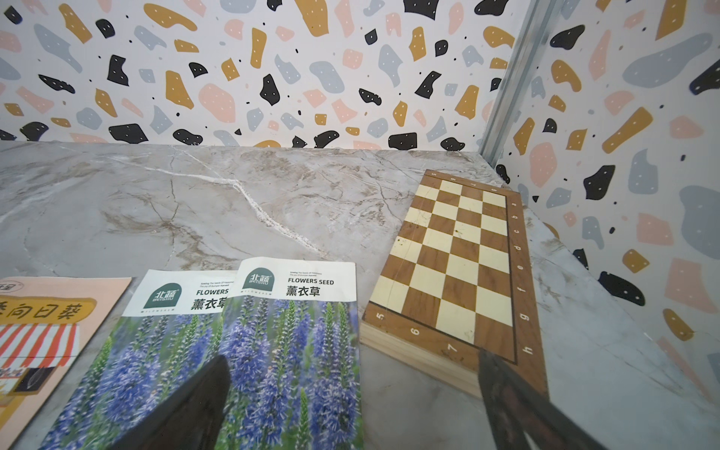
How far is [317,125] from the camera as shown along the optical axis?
45.8 cm

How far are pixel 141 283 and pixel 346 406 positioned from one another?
0.670 ft

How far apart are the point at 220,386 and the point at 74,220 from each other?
0.333 m

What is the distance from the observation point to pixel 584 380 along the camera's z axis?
186 mm

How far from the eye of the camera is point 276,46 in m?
0.388

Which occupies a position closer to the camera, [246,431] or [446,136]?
[246,431]

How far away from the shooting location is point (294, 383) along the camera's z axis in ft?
0.570

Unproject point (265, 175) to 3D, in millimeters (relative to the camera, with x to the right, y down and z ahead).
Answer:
(-133, -66, 372)

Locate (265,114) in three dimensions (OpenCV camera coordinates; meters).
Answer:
(-0.157, -0.178, 0.442)

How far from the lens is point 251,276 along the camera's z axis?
237 mm

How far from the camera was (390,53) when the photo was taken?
40.2cm

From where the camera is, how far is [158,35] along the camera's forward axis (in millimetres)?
372

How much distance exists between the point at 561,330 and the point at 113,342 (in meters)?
0.357

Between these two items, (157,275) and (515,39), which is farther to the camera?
(515,39)

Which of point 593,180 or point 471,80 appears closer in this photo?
point 593,180

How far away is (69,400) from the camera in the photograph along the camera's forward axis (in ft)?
0.522

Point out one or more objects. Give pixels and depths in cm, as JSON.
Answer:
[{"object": "brown-and-cream wooden checkerboard", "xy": [456, 261], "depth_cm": 22.7}]

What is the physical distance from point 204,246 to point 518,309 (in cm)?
29.4
